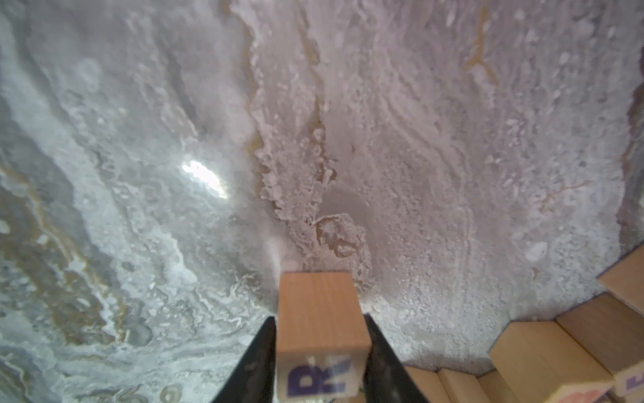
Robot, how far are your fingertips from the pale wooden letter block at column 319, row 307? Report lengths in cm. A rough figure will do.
2 centimeters

